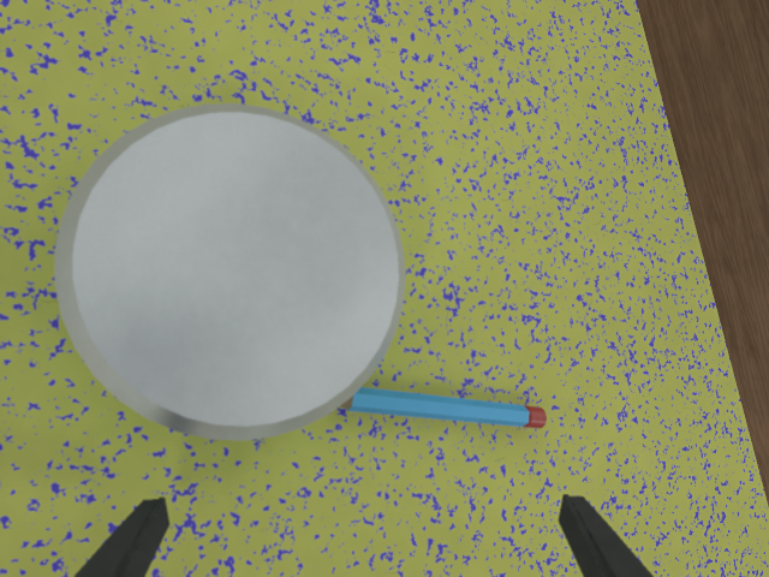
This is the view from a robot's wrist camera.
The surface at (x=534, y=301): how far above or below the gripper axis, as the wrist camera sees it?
2.6 centimeters up
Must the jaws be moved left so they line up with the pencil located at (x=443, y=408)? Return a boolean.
false
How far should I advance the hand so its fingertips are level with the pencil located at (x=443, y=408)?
4.2 centimeters
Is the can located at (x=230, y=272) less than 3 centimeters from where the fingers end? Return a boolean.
false
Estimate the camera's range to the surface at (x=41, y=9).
13.6 centimeters
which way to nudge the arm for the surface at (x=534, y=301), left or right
right
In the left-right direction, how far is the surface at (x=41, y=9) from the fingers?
9.0 centimeters to the left
